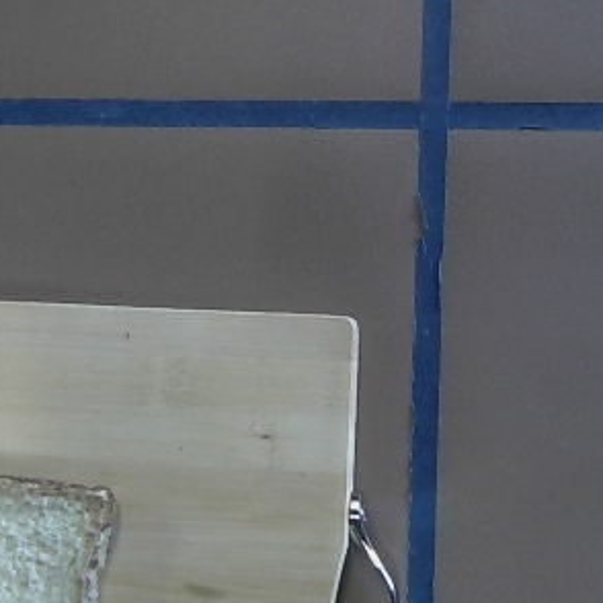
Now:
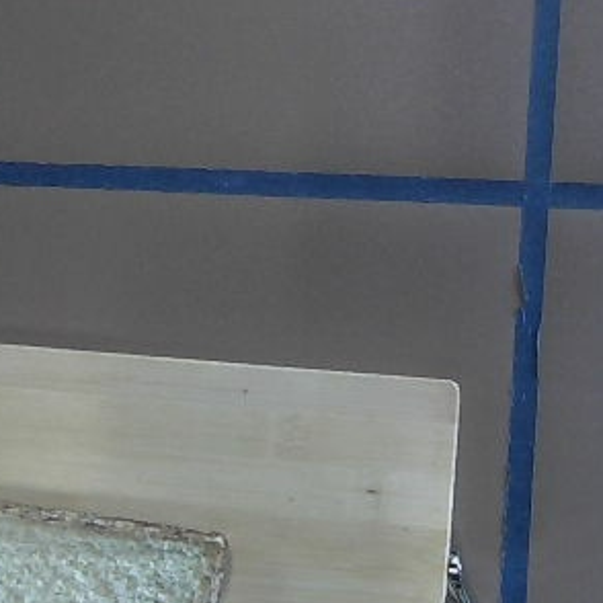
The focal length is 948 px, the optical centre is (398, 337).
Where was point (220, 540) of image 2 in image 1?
[104, 494]
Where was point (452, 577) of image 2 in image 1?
[353, 523]
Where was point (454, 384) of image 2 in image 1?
[350, 320]
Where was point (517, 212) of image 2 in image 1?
[415, 135]
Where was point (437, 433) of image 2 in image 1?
[334, 373]
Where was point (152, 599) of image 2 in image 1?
[34, 559]
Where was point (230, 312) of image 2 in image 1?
[112, 253]
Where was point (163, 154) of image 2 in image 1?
[33, 85]
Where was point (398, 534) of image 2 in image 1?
[296, 480]
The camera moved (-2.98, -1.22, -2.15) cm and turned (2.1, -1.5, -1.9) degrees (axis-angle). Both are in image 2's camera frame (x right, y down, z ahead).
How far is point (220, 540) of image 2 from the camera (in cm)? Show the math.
Match in image 1: (104, 494)
Lens distortion: small
With the camera's turn undone = (104, 494) rotated by (-2.1, 1.5, 1.9) degrees = (124, 519)
Shift in x = 124 - 220 = -96 px
Pixels from centre = 124 - 398 = -274 px
Depth = (focal length * move right - pixels from centre * move ahead) / shift = (948 * (-2.98) - (-274) * (-2.15)) / (-96) = (-2825.04 - 589.1) / (-96) = -3414.14 / (-96) = 35.6 cm
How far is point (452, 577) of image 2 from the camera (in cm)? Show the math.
Match in image 1: (353, 523)
Lens distortion: small
With the camera's turn undone = (353, 523) rotated by (-2.1, 1.5, 1.9) degrees = (371, 558)
Shift in x = 371 - 452 = -81 px
Pixels from centre = 371 - 398 = -27 px
Depth = (focal length * move right - pixels from centre * move ahead) / shift = (948 * (-2.98) - (-27) * (-2.15)) / (-81) = (-2825.04 - 58.05) / (-81) = -2883.09 / (-81) = 35.6 cm
